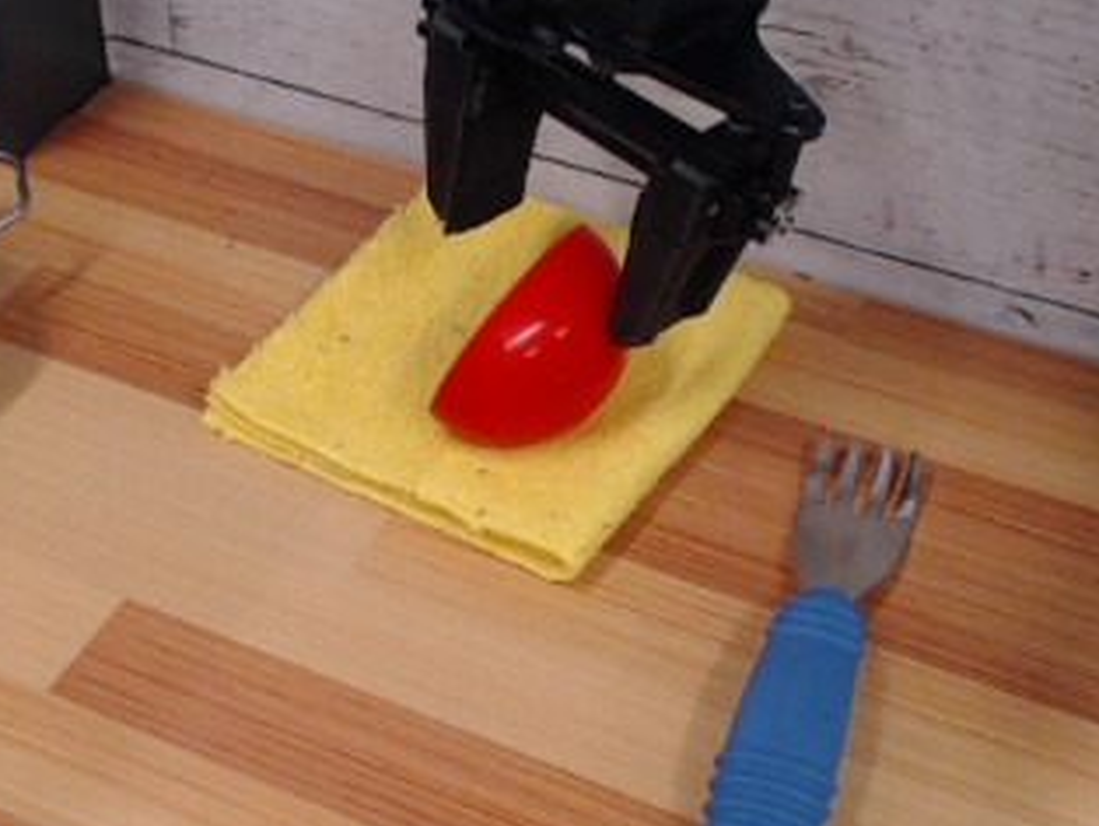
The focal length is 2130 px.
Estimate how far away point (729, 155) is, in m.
0.437
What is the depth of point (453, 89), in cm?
47.3
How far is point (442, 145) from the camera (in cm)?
48.4
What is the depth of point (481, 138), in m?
0.485
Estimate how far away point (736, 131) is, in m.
0.442
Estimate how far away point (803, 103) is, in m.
0.433
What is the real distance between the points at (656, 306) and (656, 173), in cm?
3.2
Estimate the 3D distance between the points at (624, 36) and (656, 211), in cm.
3.7
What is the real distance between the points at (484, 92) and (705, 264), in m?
0.062
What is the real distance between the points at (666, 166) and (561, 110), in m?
0.035
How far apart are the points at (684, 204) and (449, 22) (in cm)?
7.1
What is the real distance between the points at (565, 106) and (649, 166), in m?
0.025
